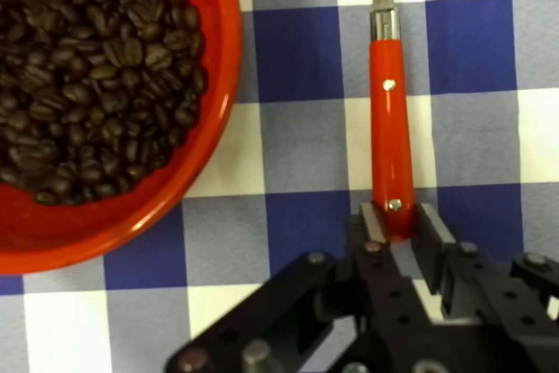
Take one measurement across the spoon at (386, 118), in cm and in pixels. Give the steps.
Physical span ~ 1.6 cm
Opposite edges: (371, 120), (407, 117)
Span in pixels = sqrt((407 - 371)**2 + (120 - 117)**2) = 36 px
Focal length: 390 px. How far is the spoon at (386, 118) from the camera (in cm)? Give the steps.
Depth = focal length * physical span / span in pixels = 390 * 1.6 / 36 = 17.3 cm
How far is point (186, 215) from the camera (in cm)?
18.7
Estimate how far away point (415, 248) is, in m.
0.17
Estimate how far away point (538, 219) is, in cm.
18.2
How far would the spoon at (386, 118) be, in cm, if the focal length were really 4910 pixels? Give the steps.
Depth = focal length * physical span / span in pixels = 4910 * 1.6 / 36 = 218.2 cm
